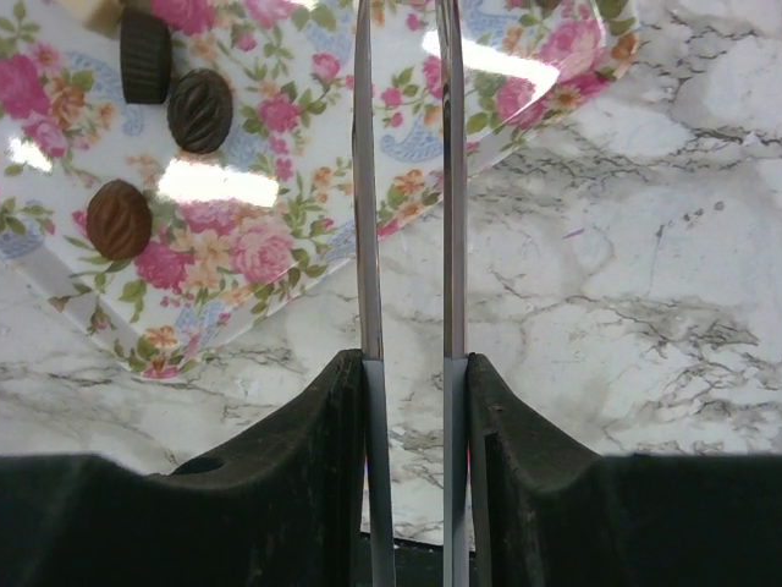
To reach the flowered tray at column 32, row 133, does the chocolate at column 202, row 94 need to go left or right, judging by the image? Answer: Left
Quick check: is the chocolate at column 202, row 94 more than 60 mm wide? (yes/no) Answer: No
